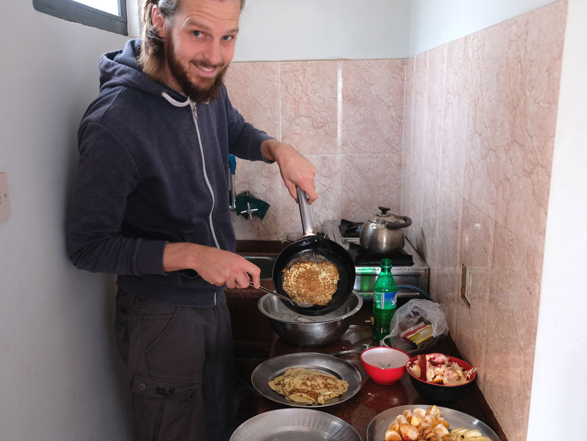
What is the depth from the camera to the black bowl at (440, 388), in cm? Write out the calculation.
Opposite edges: (408, 372), (476, 373)
Physical size parallel to the image plane ≈ 16.0 cm
Apparent size = sqrt((476 - 408)^2 + (373 - 372)^2) = 68 px
Focal length ≈ 510 px
Depth = focal length * physical size / apparent size = 510 * 16.0 / 68 = 120.0 cm
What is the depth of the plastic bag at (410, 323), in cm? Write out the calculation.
Opposite edges: (390, 328), (448, 328)
Physical size parallel to the image plane ≈ 17.5 cm
Apparent size = 448 - 390 = 58 px
Depth = focal length * physical size / apparent size = 510 * 17.5 / 58 = 153.9 cm
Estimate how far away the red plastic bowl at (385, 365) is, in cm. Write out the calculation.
Opposite edges: (360, 358), (409, 358)
Physical size parallel to the image plane ≈ 12.9 cm
Apparent size = 409 - 360 = 49 px
Depth = focal length * physical size / apparent size = 510 * 12.9 / 49 = 134.3 cm
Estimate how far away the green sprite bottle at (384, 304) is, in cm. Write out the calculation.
Opposite edges: (384, 258), (381, 339)
Physical size parallel to the image plane ≈ 25.2 cm
Apparent size = sqrt((384 - 381)^2 + (339 - 258)^2) = 81 px
Depth = focal length * physical size / apparent size = 510 * 25.2 / 81 = 158.7 cm
